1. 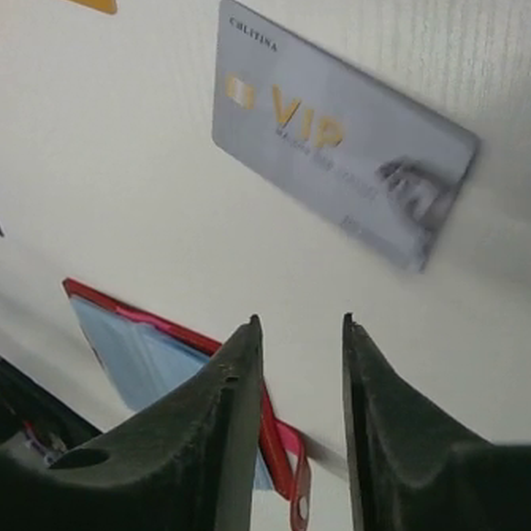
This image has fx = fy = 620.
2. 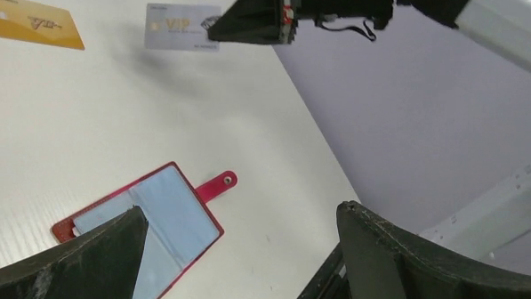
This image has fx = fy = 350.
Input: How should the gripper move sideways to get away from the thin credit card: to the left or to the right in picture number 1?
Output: left
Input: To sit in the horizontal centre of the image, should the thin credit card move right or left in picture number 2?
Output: right
